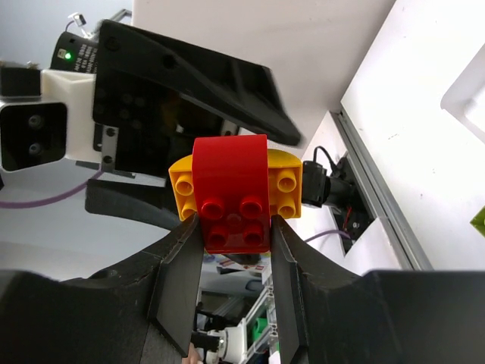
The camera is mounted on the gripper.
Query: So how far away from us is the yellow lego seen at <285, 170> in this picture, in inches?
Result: approx. 5.4 inches
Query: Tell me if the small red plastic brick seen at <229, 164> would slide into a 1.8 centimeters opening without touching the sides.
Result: nope
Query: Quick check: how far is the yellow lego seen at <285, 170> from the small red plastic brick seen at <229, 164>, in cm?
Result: approx. 2.9 centimeters
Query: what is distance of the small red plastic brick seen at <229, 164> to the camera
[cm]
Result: approx. 12.2 centimeters
